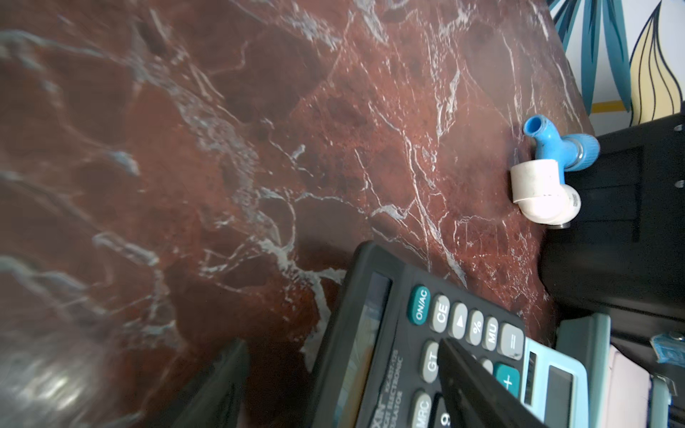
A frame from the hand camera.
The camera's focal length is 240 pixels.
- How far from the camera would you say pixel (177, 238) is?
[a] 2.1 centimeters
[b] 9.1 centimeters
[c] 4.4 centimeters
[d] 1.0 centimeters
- b
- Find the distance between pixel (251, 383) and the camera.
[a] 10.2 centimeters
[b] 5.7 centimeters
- a
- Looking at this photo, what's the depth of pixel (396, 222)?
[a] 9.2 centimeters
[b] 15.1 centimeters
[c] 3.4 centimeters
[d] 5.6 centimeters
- b
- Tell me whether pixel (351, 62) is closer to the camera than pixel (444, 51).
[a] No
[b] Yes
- b
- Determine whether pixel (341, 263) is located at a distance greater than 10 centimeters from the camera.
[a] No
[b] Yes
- b
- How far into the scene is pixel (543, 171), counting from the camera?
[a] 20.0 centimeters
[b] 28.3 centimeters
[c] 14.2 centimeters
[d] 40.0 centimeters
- a
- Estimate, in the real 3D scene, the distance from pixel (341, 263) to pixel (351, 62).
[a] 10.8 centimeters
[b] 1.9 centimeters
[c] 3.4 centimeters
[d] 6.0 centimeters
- a
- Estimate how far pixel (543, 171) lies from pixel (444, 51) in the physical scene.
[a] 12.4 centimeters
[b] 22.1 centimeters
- a
